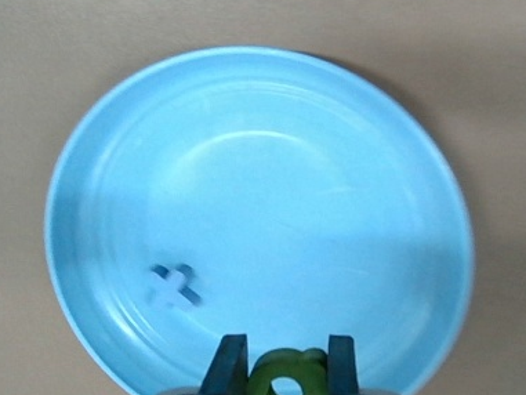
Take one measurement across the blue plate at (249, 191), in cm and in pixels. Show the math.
Physical span ≈ 19.3 cm
Opposite edges: (46, 227), (467, 218)
Apparent span = √((467 − 46)² + (227 − 218)²) = 421 px
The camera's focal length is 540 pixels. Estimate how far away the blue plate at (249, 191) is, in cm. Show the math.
Depth = focal length × physical span ÷ apparent span = 540 × 19.3 ÷ 421 = 24.8 cm
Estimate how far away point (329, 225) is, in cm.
26.1
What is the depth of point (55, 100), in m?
0.260
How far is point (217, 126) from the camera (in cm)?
25.2
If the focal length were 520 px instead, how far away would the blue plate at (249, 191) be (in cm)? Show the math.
Depth = focal length × physical span ÷ apparent span = 520 × 19.3 ÷ 421 = 23.8 cm
